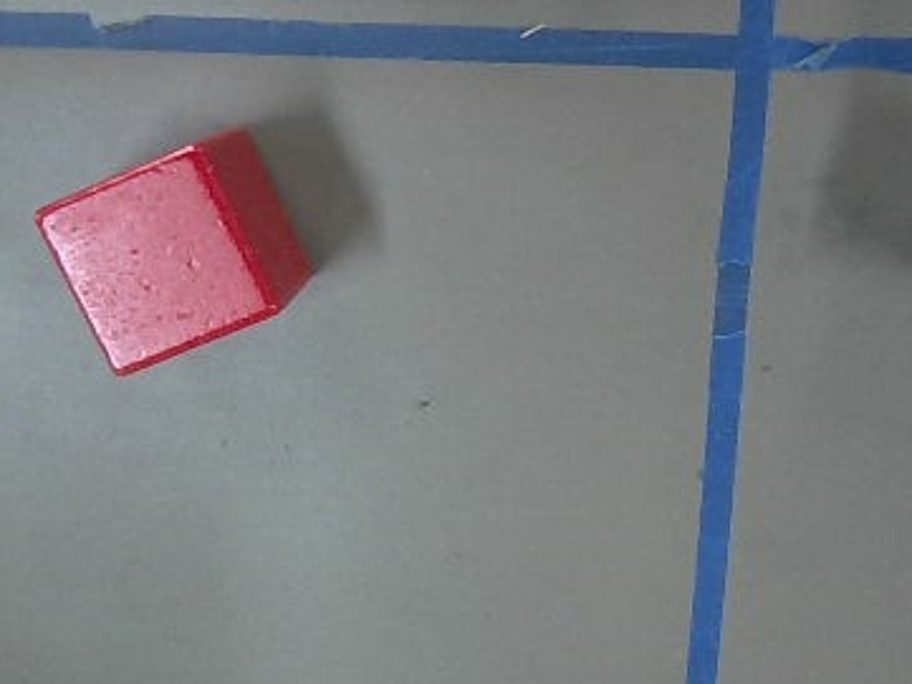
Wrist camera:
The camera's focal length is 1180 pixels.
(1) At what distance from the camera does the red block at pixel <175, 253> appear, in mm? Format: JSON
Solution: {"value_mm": 304}
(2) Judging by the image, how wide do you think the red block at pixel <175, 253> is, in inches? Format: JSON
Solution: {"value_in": 2.4}
